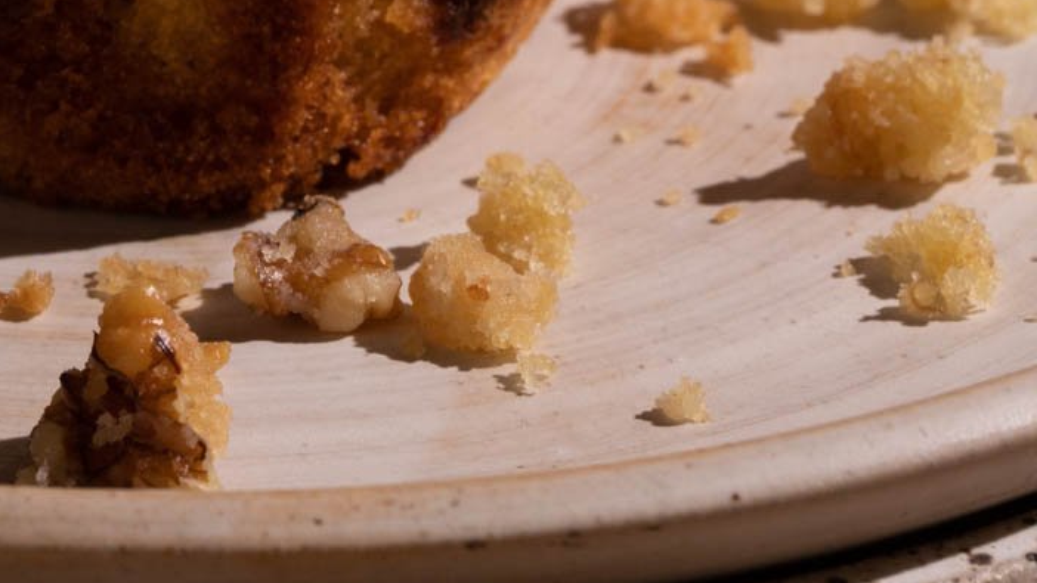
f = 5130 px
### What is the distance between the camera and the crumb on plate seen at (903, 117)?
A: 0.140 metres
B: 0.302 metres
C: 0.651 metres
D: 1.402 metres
B

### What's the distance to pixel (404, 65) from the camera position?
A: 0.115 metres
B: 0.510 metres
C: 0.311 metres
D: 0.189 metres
C

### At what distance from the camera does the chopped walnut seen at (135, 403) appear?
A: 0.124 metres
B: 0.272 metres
B

